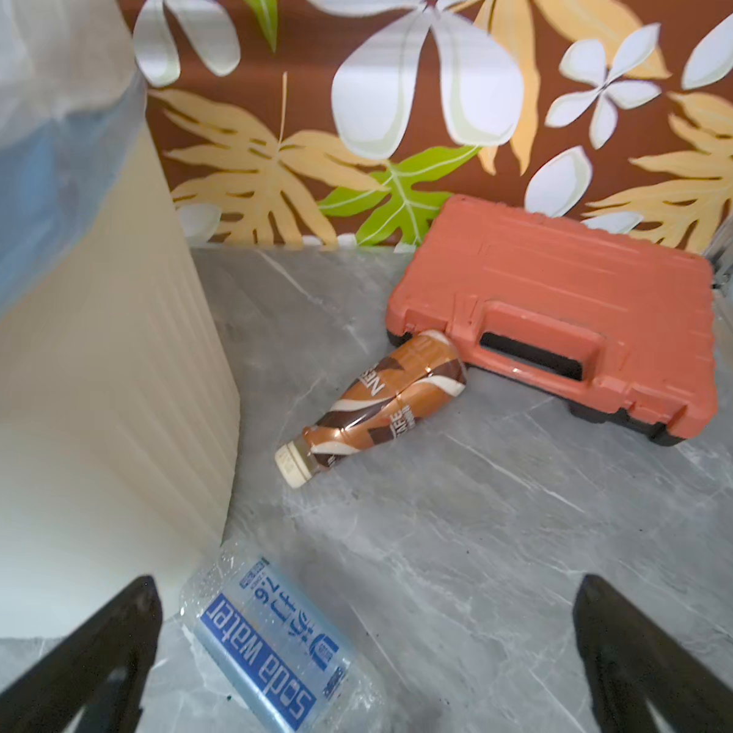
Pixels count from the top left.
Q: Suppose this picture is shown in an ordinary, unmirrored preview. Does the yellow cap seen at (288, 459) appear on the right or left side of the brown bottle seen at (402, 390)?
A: left
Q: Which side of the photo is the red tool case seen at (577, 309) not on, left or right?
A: left
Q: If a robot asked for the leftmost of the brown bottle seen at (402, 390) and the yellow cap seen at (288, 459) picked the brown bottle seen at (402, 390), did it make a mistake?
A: yes
